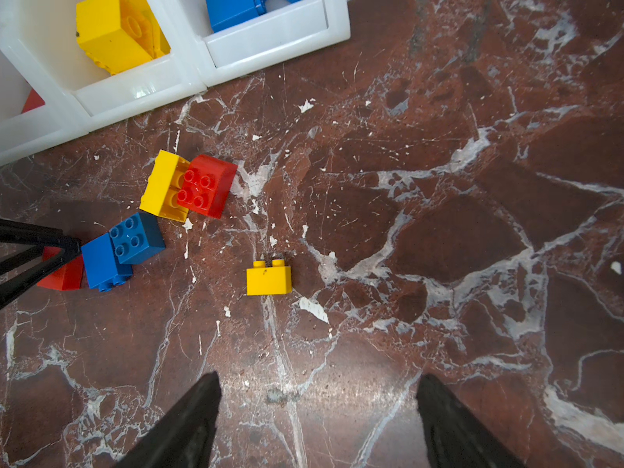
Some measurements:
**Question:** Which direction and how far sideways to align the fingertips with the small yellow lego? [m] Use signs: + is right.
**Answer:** -0.034

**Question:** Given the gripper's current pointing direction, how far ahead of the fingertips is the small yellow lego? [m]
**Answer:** 0.104

